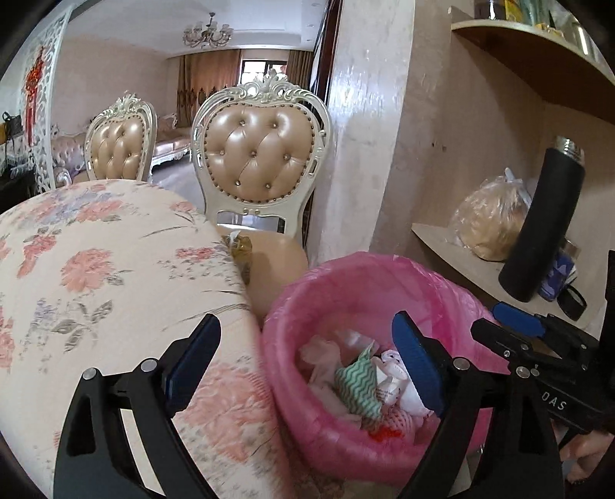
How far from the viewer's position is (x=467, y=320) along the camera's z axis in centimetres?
22.4

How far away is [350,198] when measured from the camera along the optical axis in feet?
1.899

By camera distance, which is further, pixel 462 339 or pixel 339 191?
pixel 339 191

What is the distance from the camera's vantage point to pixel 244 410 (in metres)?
0.126

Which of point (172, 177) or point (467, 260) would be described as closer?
point (467, 260)

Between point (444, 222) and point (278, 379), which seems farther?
point (444, 222)

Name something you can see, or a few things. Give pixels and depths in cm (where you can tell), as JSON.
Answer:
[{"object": "pink-lined trash bin", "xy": [307, 291], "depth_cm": 22.6}, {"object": "green zigzag wrapper", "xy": [355, 384], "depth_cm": 21.3}, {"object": "floral-covered table", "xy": [96, 268]}]

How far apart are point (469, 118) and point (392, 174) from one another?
0.174 m

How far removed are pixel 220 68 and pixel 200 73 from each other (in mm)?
477

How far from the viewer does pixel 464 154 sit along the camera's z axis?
303 millimetres

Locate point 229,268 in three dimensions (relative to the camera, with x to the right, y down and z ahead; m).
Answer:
(-0.090, 0.017, 0.254)

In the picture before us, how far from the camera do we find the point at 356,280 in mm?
272

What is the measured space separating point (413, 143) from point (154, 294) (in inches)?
15.79

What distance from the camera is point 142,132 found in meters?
0.809

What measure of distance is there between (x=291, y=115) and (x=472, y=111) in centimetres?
65.4

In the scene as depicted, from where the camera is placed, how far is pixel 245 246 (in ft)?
1.980

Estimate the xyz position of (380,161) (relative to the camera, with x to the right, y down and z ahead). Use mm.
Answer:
(126, -166, 392)

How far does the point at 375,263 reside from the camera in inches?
10.68
